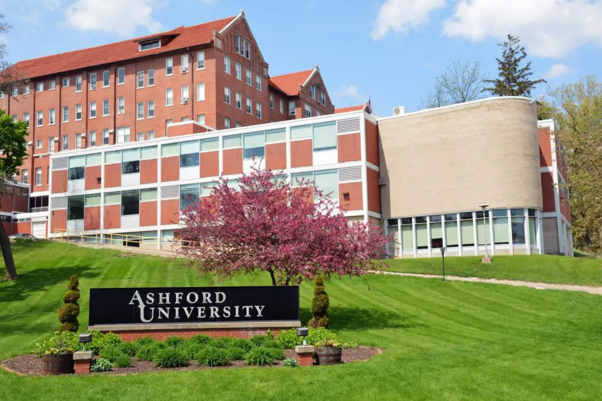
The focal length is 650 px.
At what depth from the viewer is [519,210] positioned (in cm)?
4361

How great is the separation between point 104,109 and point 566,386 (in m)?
60.4

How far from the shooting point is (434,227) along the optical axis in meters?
46.0

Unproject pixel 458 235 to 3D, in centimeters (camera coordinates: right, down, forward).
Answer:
(1094, 245, 4486)

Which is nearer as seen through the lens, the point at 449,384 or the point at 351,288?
the point at 449,384

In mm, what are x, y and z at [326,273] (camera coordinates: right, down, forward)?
(907, 2592, 22866)

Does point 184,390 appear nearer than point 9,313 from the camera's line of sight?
Yes

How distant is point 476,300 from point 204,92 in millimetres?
38407

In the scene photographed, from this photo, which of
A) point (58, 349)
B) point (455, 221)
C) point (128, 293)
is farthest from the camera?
point (455, 221)

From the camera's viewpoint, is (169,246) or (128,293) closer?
(128,293)

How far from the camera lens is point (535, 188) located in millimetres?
43825

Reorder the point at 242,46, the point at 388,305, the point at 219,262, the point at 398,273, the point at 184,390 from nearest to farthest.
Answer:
the point at 184,390, the point at 219,262, the point at 388,305, the point at 398,273, the point at 242,46

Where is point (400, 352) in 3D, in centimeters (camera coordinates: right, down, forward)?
(254, 388, 1656)

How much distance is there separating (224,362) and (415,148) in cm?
3372

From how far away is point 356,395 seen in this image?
11.8 metres

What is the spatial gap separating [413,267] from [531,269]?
669 centimetres

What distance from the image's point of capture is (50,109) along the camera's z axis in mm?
69140

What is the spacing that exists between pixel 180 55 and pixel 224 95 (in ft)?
19.9

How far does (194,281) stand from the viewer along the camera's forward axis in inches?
1310

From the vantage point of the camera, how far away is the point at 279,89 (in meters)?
71.1

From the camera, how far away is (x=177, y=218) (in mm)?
50120

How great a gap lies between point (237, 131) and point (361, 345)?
32.6 meters

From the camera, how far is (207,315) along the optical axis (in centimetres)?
1855
